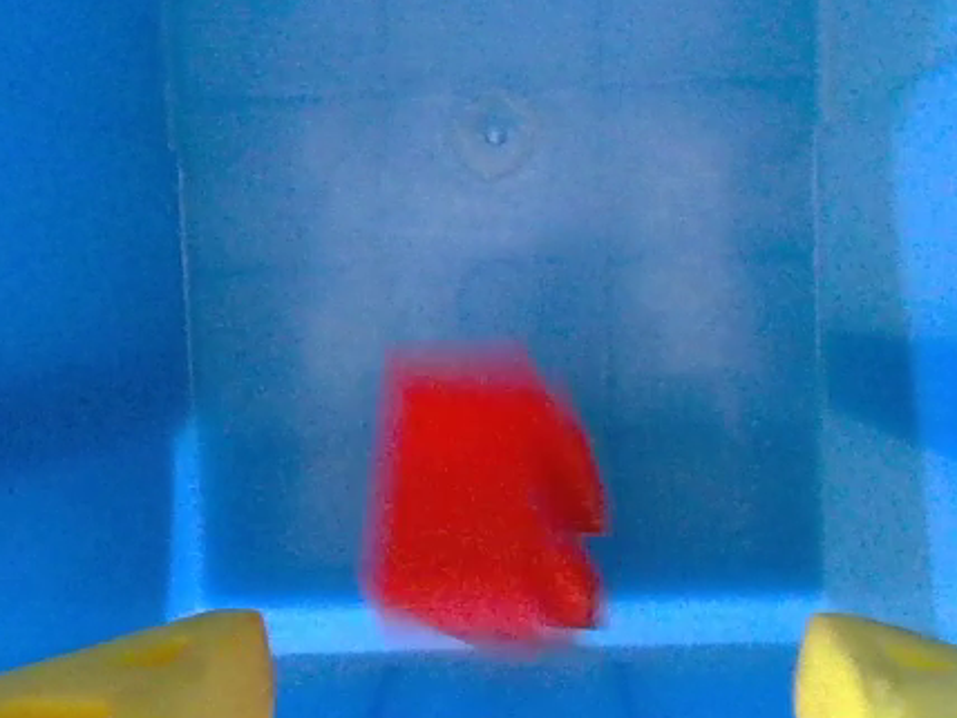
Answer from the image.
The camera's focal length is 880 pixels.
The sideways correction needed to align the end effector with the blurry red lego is 0.3 inches to the left.
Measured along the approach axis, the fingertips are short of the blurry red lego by 1.8 inches.
